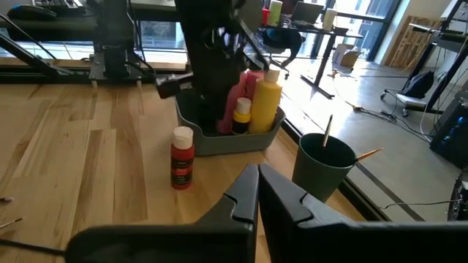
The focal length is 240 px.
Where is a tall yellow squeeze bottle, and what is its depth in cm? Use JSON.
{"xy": [267, 103], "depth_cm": 43.0}
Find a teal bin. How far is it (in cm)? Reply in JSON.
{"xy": [220, 142], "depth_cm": 42.7}
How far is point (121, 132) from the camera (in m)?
0.465
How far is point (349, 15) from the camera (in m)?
4.115
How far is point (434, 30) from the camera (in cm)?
254.3
